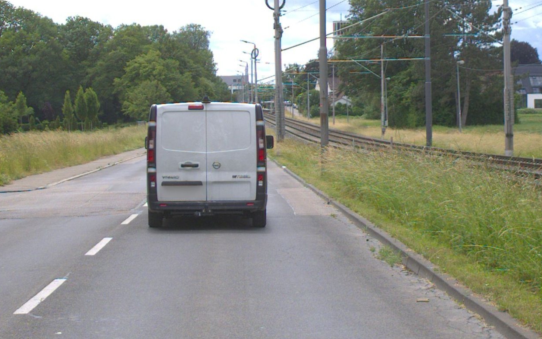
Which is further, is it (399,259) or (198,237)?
(198,237)

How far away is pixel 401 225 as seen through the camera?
2209 cm

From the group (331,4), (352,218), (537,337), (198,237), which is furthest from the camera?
(331,4)

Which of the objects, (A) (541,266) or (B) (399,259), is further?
(B) (399,259)

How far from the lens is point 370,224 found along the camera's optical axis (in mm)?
23761

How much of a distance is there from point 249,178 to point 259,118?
886 millimetres

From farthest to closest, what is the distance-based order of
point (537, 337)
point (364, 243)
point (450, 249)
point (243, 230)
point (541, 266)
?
point (243, 230) → point (364, 243) → point (450, 249) → point (541, 266) → point (537, 337)

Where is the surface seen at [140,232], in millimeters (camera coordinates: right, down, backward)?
(-1964, 938, -22514)

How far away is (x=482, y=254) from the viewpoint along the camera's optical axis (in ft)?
53.7

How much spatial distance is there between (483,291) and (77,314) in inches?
141

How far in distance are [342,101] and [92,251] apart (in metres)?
22.3

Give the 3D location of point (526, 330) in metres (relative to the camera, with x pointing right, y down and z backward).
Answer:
(1.85, 1.15, -10.85)

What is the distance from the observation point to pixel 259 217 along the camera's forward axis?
22475 millimetres

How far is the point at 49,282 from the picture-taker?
15.2 m

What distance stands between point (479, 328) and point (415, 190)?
816cm

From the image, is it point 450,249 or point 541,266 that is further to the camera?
point 450,249

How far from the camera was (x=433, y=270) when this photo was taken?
15.9 meters

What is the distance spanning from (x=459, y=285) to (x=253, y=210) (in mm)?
8007

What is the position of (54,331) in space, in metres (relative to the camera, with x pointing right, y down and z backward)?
(-1.65, 1.23, -11.46)

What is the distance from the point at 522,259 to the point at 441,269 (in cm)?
155

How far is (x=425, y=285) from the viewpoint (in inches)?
589

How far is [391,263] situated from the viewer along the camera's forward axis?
683 inches

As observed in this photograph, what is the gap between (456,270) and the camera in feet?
49.8
